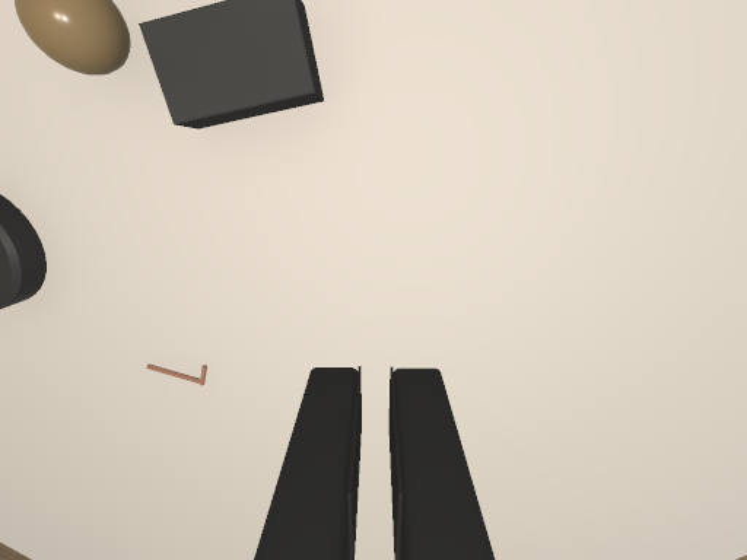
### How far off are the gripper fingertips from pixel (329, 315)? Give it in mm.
155 millimeters

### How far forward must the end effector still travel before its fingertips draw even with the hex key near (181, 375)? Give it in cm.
14.4 centimeters

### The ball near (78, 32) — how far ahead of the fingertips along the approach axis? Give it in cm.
11.6 centimeters

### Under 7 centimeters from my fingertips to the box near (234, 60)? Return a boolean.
False

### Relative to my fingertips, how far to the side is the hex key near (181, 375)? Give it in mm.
Left 153 millimeters

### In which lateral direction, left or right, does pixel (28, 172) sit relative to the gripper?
Left

